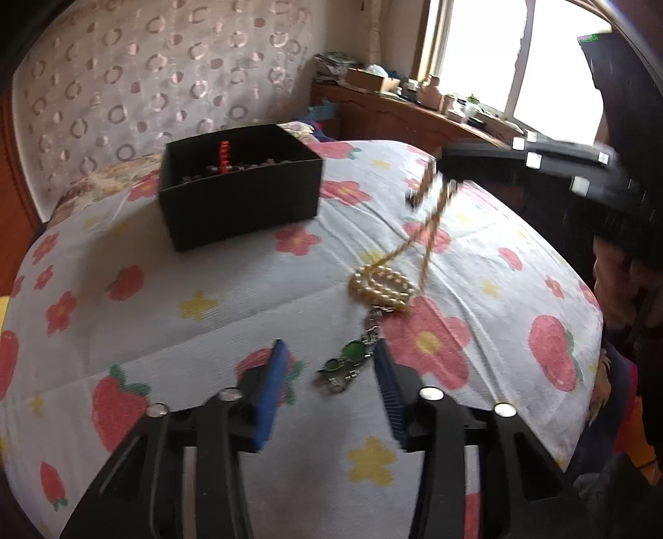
Looking at this photo, what's the depth of the point at (381, 107)? A rough figure will do.
=> approximately 1352 mm
The point at (441, 324) and the point at (381, 107): distance? A rough figure will do.
=> approximately 1679 mm
how far between the point at (143, 149) and the point at (300, 225)
A rough figure will do.
=> approximately 1971 mm
farther from camera: the point at (347, 131) or the point at (441, 324)?
=> the point at (347, 131)
Between the point at (484, 377) and the point at (478, 280), which is at greater depth?
=> the point at (478, 280)
Which is further off, the point at (300, 225) or the point at (143, 149)?
=> the point at (143, 149)
Find the distance between the point at (347, 131) and the point at (484, 377). A rough figure will do.
=> approximately 1942 mm
